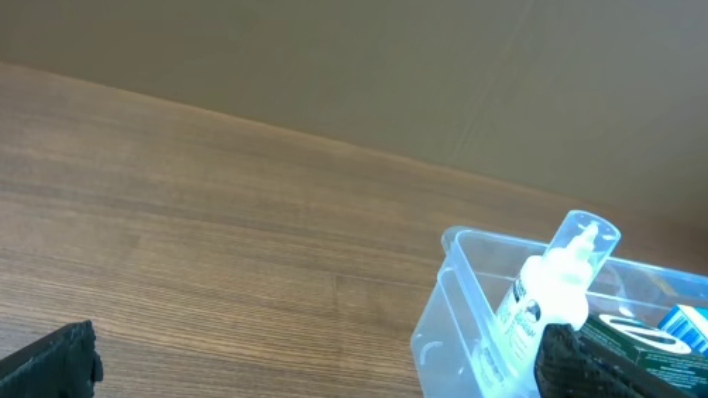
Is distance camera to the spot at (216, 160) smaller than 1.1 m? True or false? True.
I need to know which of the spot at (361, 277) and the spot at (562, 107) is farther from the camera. The spot at (562, 107).
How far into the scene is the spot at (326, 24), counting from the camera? ~0.540 m.
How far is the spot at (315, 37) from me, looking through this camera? ~0.546 m.
